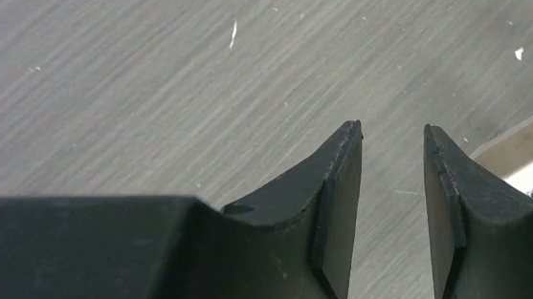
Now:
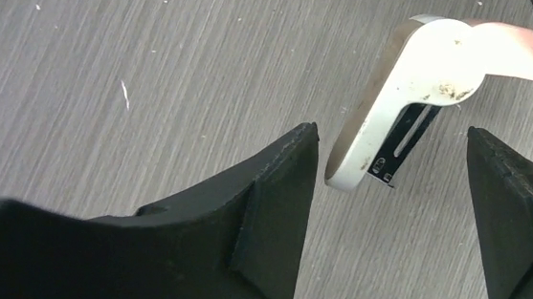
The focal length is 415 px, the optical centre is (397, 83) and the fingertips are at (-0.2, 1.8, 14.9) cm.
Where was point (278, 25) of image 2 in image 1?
[396, 39]
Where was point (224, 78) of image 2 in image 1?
[327, 62]
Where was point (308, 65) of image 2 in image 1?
[407, 87]
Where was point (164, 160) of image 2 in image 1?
[241, 107]
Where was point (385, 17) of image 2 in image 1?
[494, 78]
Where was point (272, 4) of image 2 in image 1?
[399, 19]
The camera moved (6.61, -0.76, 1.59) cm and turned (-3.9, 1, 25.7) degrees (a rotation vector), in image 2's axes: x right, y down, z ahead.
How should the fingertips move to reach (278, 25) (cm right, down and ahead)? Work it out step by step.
Same point in image 1: (396, 39)
Lens distortion: small
Corrected for the turn = (396, 39) rotated by (3.9, -1, -25.7) degrees = (364, 18)
Parallax in x = 364 - 278 = 86 px
Pixels from centre = 364 - 397 = -33 px
Depth = (focal length × move right - pixels from centre × move ahead) / parallax = (415 × 6.61 - (-33) × 1.59) / 86 = (2743.15 - (-52.47)) / 86 = 2795.62 / 86 = 32.5 cm
Right of the camera = (x - centre x) × depth / focal length = (278 - 397) × 32.5 / 415 = -9.3 cm
Down from the camera = (y - centre y) × depth / focal length = (25 - 83) × 32.5 / 415 = -4.5 cm
From the fingertips = (right, down, depth) - fingertips = (-9.3, -4.5, 32.5) - (-0.2, 1.8, 14.9) = (-9.1, -6.3, 17.6) cm
Between the fingers? no
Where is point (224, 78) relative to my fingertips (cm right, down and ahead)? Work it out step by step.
Same point in image 1: (327, 62)
Lens distortion: small
Corrected for the turn = (327, 62) rotated by (3.9, -1, -25.7) degrees = (311, 69)
Parallax in x = 311 - 224 = 87 px
Pixels from centre = 311 - 397 = -86 px
Depth = (focal length × move right - pixels from centre × move ahead) / parallax = (415 × 6.61 - (-86) × 1.59) / 87 = (2743.15 - (-136.74)) / 87 = 2879.89 / 87 = 33.1 cm
Right of the camera = (x - centre x) × depth / focal length = (224 - 397) × 33.1 / 415 = -13.8 cm
Down from the camera = (y - centre y) × depth / focal length = (78 - 83) × 33.1 / 415 = -0.4 cm
From the fingertips = (right, down, depth) - fingertips = (-13.8, -0.4, 33.1) - (-0.2, 1.8, 14.9) = (-13.6, -2.2, 18.2) cm
Between the fingers? no
